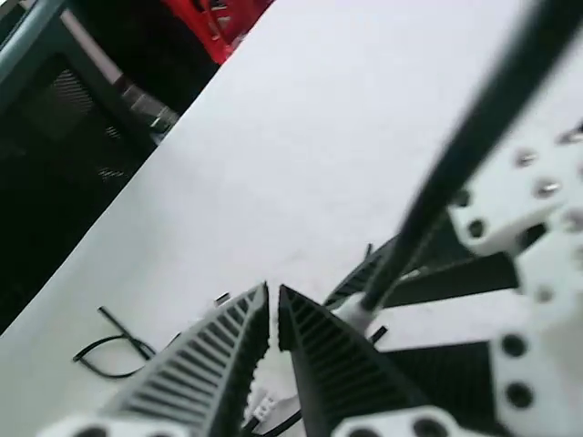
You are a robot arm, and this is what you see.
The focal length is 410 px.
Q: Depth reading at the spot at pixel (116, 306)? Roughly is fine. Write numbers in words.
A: thirty-five centimetres
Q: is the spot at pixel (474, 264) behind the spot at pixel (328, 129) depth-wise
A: no
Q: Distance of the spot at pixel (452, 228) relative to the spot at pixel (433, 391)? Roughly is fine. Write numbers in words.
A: four centimetres
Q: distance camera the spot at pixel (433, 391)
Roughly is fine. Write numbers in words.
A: ten centimetres
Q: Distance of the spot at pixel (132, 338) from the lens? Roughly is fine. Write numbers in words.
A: thirty-three centimetres
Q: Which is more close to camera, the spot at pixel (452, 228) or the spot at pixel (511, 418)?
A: the spot at pixel (511, 418)
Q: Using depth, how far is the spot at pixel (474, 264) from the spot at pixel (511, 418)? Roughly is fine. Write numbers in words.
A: four centimetres
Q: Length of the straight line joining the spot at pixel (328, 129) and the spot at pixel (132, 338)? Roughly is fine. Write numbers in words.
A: twenty-four centimetres
